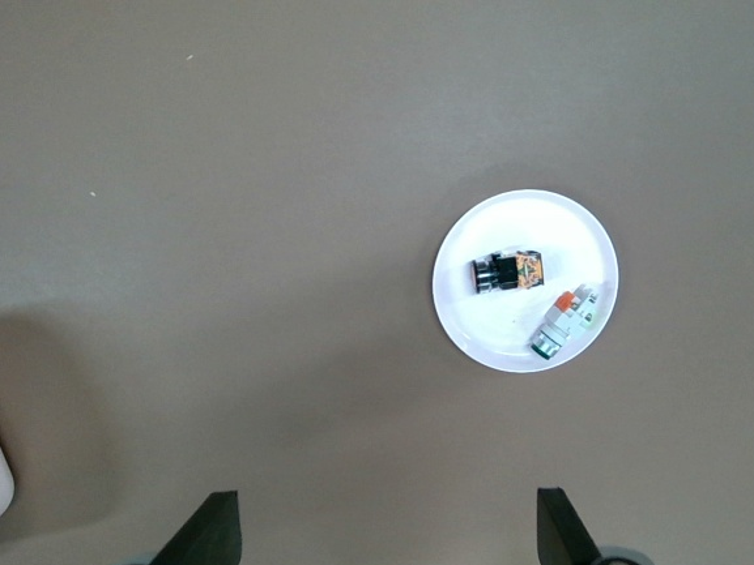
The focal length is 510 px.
Along the line the hand is pointing, how far ahead of the fingertips does the small white plate at (491,325) lie, in cm?
36.7
What's the left-right and up-down distance between where the gripper is pointing and the small white plate at (491,325), in cm? Count right and down as positive.
[8.8, -0.7]
